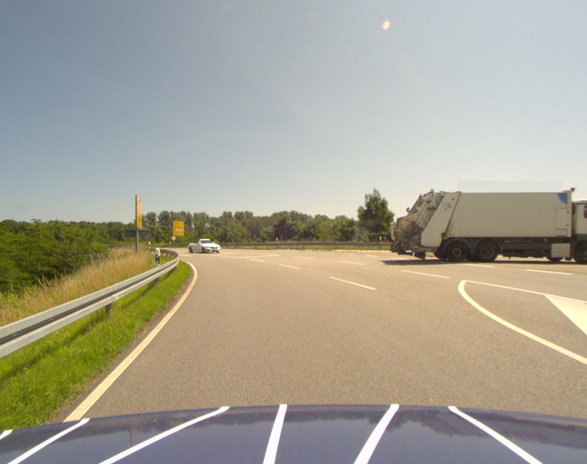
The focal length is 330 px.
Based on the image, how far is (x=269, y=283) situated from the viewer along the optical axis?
1166 centimetres

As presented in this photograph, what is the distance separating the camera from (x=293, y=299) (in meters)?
8.71

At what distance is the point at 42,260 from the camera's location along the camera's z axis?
18.2 metres

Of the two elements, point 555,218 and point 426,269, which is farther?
point 555,218

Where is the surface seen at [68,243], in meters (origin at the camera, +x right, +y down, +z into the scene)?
(-14.91, 0.75, 21.32)

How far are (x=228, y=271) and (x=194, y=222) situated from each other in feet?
137

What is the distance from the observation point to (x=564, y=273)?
11.8 meters

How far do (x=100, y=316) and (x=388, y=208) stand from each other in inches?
1422

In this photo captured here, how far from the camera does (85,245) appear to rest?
68.5 feet

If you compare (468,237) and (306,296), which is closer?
(306,296)

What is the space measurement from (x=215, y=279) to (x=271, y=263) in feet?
22.8

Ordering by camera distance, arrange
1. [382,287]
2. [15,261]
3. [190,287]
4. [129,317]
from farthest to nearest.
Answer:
[15,261] → [190,287] → [382,287] → [129,317]

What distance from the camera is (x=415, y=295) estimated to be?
340 inches

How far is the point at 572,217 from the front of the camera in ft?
50.9

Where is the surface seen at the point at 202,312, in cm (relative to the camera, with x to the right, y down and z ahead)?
(-211, 185, 749)

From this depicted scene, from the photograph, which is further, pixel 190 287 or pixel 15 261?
pixel 15 261

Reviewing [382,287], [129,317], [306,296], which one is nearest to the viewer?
[129,317]

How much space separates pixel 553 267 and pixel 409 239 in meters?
5.81

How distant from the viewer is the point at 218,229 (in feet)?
237

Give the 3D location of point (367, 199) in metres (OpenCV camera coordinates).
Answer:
(8.43, -3.79, 38.70)

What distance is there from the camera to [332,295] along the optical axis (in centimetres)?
917

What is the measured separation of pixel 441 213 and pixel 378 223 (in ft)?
72.7

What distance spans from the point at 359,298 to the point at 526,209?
12.0 meters
